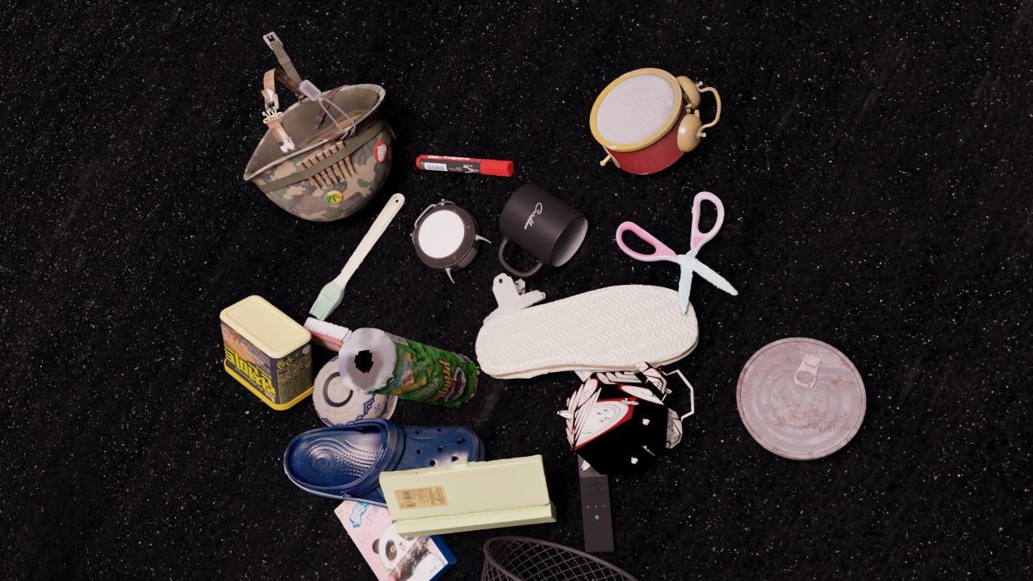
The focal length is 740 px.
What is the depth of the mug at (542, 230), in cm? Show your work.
Edges: (559, 198), (512, 274)
Physical span parallel to the image plane ≈ 11.5 cm
Span in the image = √((559 − 512)² + (274 − 198)²) = 89 px
Distance from the camera = focal length × physical span ÷ span in the image = 740 × 11.5 ÷ 89 = 95.6 cm
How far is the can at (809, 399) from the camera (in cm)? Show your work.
Edges: (736, 399), (866, 399)
Physical span parallel to the image plane ≈ 14.3 cm
Span in the image = 866 − 736 = 130 px
Distance from the camera = focal length × physical span ÷ span in the image = 740 × 14.3 ÷ 130 = 81.4 cm
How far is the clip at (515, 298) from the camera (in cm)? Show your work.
Edges: (483, 321), (545, 296)
Physical span parallel to the image plane ≈ 8.7 cm
Span in the image = √((545 − 483)² + (321 − 296)²) = 67 px
Distance from the camera = focal length × physical span ÷ span in the image = 740 × 8.7 ÷ 67 = 96.1 cm
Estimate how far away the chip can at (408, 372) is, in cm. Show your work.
Edges: (338, 356), (478, 378)
Physical span parallel to the image plane ≈ 16.9 cm
Span in the image = √((478 − 338)² + (378 − 356)²) = 142 px
Distance from the camera = focal length × physical span ÷ span in the image = 740 × 16.9 ÷ 142 = 88.1 cm
